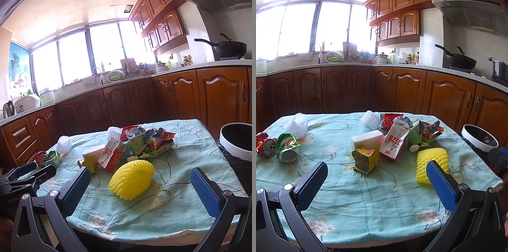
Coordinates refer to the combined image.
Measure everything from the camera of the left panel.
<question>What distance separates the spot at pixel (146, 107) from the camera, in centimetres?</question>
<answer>Somewhere near 173.4 centimetres.</answer>
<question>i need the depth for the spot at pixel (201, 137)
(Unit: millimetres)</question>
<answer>Roughly 340 millimetres.</answer>
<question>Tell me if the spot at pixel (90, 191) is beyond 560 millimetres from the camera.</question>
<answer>no</answer>
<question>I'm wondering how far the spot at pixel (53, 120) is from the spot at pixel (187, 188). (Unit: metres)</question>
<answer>Looks like 1.544 metres.</answer>
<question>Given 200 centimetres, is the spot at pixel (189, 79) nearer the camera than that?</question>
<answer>yes</answer>
